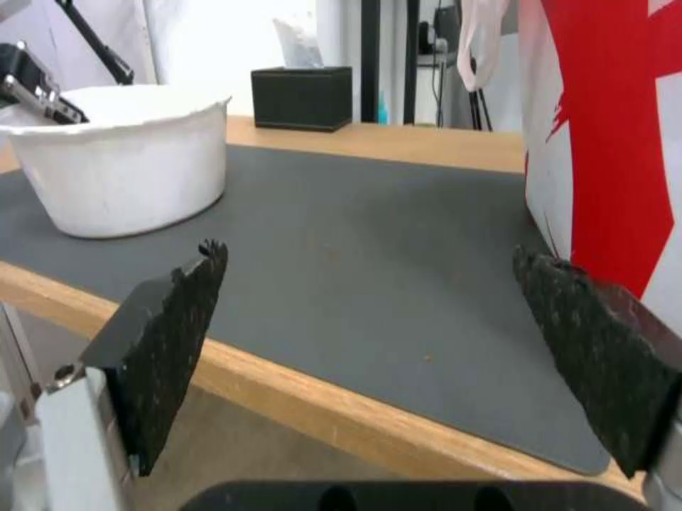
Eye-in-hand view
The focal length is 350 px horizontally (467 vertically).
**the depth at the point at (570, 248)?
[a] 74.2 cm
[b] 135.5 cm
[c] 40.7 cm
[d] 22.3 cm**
d

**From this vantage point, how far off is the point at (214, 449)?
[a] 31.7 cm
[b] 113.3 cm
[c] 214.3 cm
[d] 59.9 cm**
b

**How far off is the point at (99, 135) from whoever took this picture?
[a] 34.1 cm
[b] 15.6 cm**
a

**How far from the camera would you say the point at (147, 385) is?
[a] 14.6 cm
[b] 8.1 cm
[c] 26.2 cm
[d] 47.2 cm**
b

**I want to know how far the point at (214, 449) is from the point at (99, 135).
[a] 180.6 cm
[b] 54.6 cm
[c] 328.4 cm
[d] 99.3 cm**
d

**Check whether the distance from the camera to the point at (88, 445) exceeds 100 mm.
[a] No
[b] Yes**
a

